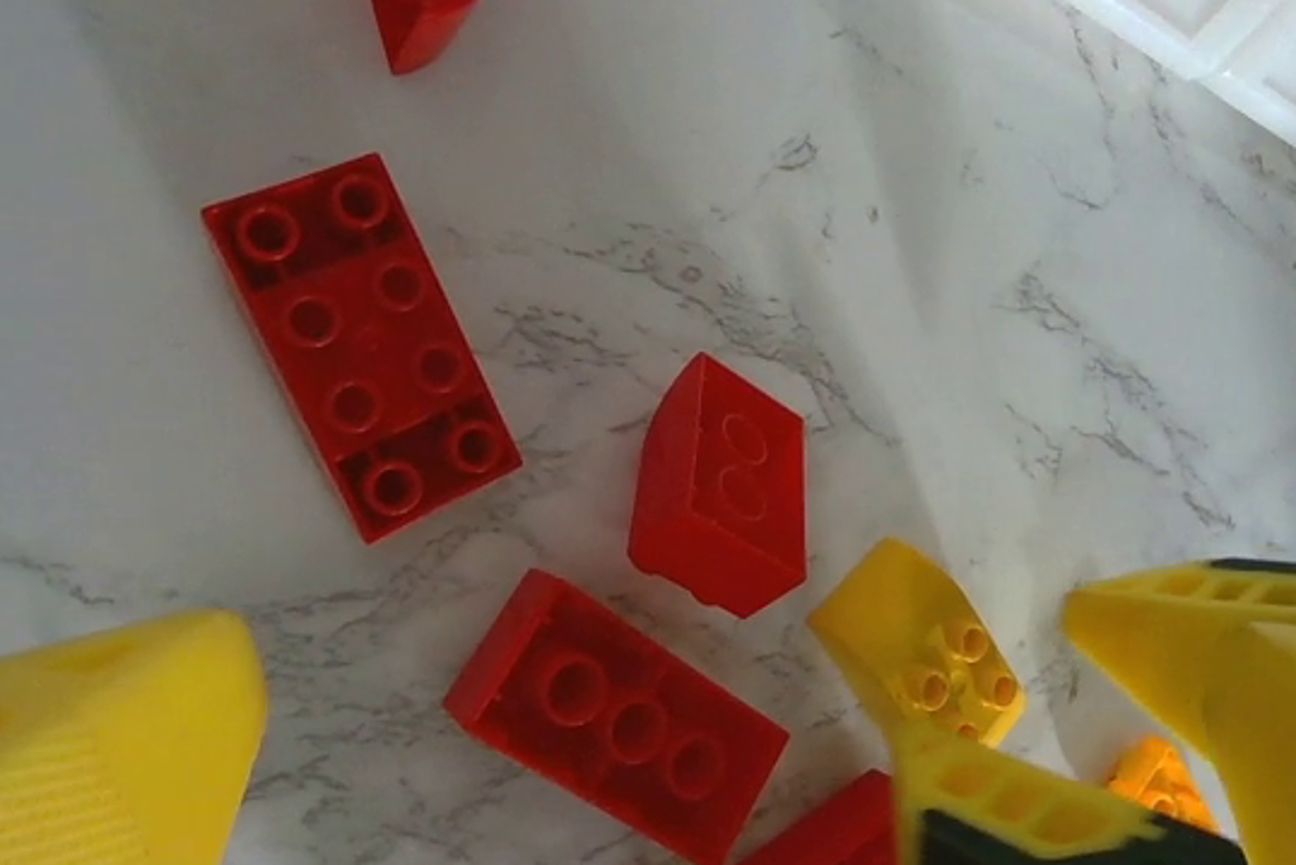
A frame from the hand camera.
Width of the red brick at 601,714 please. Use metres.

0.032 m

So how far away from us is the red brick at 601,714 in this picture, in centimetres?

18.4 cm

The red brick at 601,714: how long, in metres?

0.066 m

